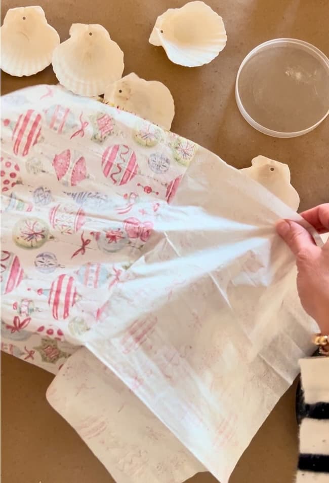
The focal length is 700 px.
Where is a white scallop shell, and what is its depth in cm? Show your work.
Pixel: (88, 60)
Edge pixels: (76, 93), (100, 25)
Span in the image = √((100 − 76)² + (93 − 25)²) = 72 px
Physical span ≈ 7.5 cm
Distance = focal length × physical span / span in the image = 700 × 7.5 / 72 = 72.9 cm
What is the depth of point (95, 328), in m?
0.591
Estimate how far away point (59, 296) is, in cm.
59.2
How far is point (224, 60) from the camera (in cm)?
77.2
